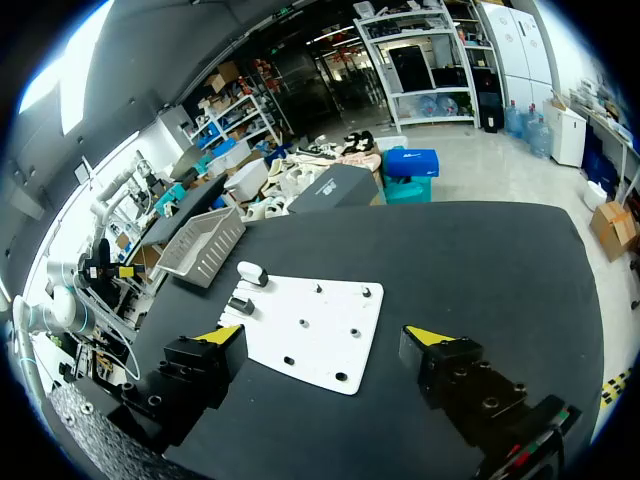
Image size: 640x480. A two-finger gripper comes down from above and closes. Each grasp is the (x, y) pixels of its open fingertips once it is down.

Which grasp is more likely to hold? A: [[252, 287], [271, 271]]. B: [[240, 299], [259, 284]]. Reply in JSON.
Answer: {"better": "A", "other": "finger_hits_object"}

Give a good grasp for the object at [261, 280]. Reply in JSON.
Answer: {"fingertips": [[246, 290], [265, 265]]}

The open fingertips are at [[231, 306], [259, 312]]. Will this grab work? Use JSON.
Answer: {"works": true}

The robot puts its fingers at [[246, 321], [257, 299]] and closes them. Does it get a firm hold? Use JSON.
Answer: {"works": true}

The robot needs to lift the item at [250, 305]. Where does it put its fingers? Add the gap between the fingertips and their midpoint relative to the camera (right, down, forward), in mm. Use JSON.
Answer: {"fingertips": [[240, 320], [250, 297]], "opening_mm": 50, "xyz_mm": [-144, 105, 357]}

